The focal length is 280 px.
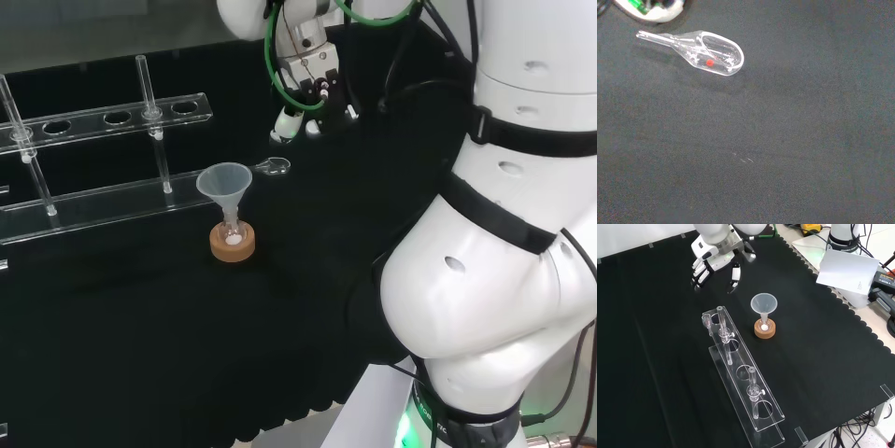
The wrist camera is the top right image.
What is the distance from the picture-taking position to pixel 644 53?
28.8 cm

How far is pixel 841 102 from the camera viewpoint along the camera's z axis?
311mm

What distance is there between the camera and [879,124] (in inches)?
12.06

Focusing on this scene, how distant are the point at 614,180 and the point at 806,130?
17.5cm

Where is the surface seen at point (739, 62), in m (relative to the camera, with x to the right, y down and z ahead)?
(-0.008, -0.052, 0.297)

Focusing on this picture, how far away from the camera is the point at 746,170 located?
248mm

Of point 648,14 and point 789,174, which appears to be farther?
point 648,14

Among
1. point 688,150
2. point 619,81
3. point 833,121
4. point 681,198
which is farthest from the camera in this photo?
point 833,121

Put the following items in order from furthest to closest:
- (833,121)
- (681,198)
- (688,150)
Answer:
(833,121) → (688,150) → (681,198)

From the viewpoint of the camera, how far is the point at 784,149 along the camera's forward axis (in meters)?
0.266

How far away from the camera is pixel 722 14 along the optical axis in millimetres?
342

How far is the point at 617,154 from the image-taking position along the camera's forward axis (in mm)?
232

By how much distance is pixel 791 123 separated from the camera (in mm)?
283

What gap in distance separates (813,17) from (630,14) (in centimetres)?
22.3

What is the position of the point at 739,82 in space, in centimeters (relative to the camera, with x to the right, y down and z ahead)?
(-0.8, -3.1, 29.5)

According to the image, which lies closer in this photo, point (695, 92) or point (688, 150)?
point (688, 150)

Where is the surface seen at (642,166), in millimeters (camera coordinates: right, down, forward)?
(-85, 44, 232)

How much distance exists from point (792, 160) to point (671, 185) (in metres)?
0.109

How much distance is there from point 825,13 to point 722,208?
0.948 ft

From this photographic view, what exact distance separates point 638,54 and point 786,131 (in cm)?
16.6

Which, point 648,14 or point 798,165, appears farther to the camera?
point 648,14

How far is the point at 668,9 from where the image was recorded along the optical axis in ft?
1.022

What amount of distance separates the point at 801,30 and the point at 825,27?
0.036 meters
